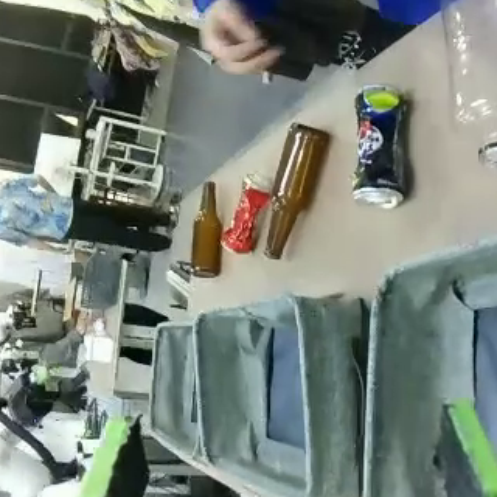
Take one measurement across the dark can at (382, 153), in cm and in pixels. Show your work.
Real size: about 13.2 cm
Edges: (382, 86), (382, 207)
Size in the image = 207 - 86 = 121 px
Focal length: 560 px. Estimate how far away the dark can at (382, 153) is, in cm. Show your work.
Depth = focal length * real size / size in the image = 560 * 13.2 / 121 = 61.1 cm
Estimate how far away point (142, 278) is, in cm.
501.4
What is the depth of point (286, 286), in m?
0.803
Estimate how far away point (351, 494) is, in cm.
53.8
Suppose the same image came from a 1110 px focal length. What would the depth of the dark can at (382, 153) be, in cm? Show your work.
Depth = focal length * real size / size in the image = 1110 * 13.2 / 121 = 121.1 cm
